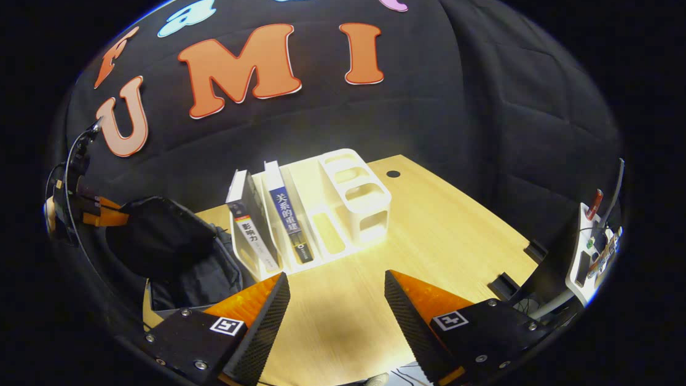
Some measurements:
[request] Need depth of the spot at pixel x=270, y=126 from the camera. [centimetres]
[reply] 56 centimetres.
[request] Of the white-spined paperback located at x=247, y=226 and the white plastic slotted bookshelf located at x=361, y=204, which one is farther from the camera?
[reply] The white plastic slotted bookshelf.
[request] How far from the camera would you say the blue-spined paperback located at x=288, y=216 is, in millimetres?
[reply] 343 millimetres.
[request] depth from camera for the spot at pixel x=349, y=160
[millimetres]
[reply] 513 millimetres.
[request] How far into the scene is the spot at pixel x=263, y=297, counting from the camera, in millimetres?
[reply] 101 millimetres.
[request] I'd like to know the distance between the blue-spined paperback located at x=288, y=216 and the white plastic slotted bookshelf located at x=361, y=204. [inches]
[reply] 6 inches.
